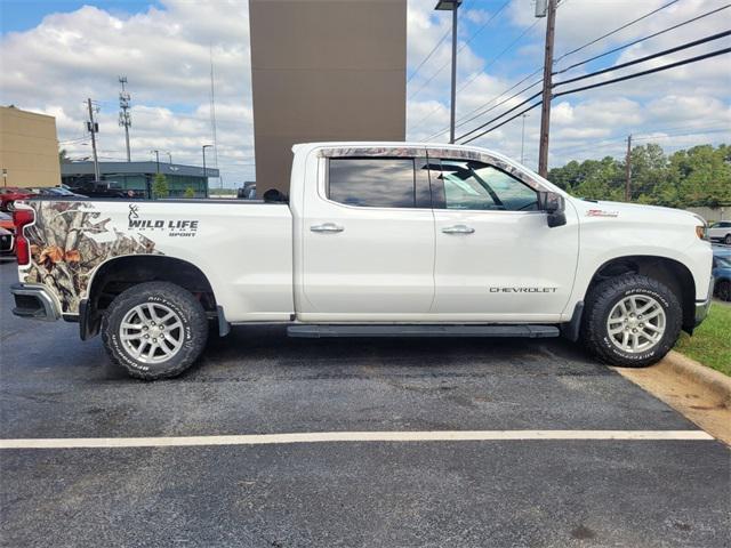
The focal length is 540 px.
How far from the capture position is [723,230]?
3966cm

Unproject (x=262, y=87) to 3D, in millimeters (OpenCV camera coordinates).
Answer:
(-3548, -6410, 18625)

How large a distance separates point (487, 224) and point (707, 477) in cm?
242

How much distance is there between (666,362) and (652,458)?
82.3 inches

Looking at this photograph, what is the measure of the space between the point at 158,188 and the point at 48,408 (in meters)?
54.0

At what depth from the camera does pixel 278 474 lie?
309 centimetres

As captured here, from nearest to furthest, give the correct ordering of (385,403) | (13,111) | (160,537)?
(160,537), (385,403), (13,111)

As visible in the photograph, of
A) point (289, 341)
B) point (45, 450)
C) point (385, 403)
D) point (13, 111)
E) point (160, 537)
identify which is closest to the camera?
point (160, 537)

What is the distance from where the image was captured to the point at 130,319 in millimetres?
4586

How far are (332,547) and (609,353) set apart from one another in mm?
3497

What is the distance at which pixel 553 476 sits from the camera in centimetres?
307

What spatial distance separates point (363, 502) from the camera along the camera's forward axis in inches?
110

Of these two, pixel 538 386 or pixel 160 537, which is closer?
pixel 160 537

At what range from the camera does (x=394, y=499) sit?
2.82 meters

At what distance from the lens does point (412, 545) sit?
2451 millimetres

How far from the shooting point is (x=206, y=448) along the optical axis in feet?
11.2

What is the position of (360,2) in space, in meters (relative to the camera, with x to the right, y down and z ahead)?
(-0.17, -9.15, 18.30)

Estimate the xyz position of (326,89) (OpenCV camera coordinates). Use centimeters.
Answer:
(-136, -637, 1873)

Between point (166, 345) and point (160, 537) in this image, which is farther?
point (166, 345)

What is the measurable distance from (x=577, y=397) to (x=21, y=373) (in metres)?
4.80

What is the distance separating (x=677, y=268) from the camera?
5062 mm

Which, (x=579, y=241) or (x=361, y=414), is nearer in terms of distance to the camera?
(x=361, y=414)

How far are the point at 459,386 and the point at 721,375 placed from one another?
2157mm
